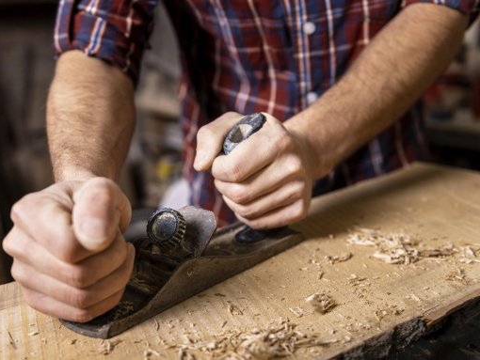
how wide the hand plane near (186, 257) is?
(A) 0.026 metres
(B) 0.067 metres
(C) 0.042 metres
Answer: B
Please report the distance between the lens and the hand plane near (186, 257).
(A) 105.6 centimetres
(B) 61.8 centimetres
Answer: B
